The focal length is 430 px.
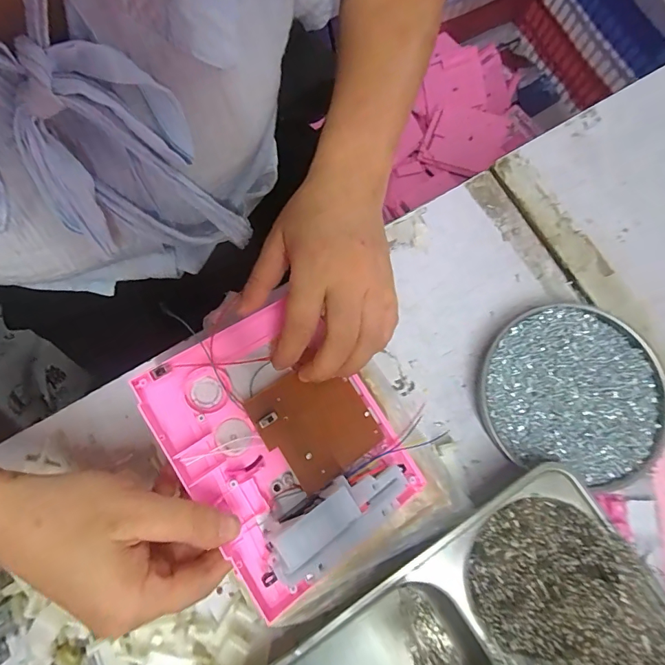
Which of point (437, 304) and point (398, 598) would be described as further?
point (437, 304)

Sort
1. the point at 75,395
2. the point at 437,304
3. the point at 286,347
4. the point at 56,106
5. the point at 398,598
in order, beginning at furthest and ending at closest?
the point at 75,395, the point at 437,304, the point at 398,598, the point at 286,347, the point at 56,106

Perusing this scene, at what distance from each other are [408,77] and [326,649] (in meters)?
0.414

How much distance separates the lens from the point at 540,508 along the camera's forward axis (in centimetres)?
29.4

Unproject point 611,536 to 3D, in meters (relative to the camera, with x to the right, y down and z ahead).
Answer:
(0.181, 0.132, 0.290)

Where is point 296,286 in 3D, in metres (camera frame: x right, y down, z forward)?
(-0.023, -0.029, 0.260)

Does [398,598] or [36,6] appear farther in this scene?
[398,598]

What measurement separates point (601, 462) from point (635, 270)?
0.160m

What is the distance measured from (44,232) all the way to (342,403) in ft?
0.693

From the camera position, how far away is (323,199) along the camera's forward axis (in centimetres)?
27.4

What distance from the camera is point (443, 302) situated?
1.180 feet

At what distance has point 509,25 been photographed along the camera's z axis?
1.162 m

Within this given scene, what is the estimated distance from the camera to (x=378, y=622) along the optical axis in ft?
1.020

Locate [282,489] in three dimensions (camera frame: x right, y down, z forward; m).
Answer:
(-0.032, 0.101, 0.276)

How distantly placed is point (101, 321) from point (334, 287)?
0.864ft

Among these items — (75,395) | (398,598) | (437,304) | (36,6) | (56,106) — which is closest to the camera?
(36,6)

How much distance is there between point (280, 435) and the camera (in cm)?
27.7

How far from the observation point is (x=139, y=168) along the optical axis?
0.785ft

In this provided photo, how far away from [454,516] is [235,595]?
16.7 centimetres

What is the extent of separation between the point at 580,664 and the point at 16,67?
0.425 metres

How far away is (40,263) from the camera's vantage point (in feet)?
0.823

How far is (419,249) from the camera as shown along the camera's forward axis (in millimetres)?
365
